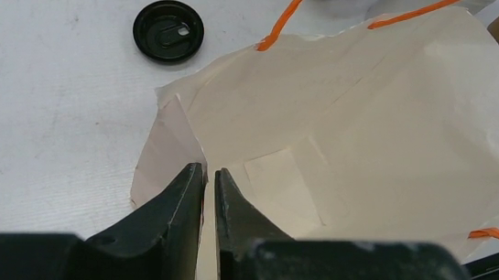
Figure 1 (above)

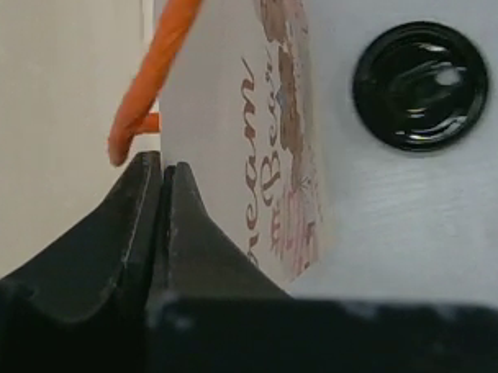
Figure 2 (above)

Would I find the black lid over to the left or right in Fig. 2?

right

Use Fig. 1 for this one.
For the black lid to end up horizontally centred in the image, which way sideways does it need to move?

right

